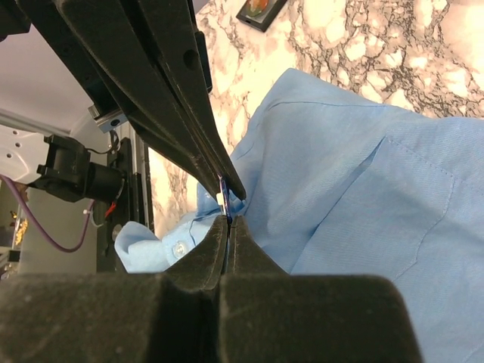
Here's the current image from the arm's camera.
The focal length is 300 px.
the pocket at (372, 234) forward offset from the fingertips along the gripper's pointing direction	0.04 m
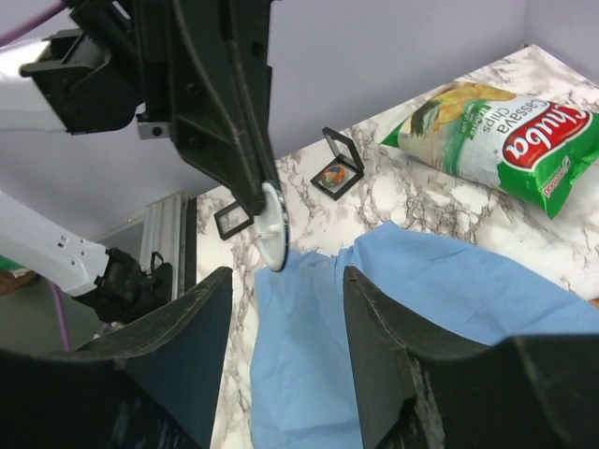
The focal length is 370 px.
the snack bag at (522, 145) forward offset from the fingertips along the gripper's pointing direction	0.27 m
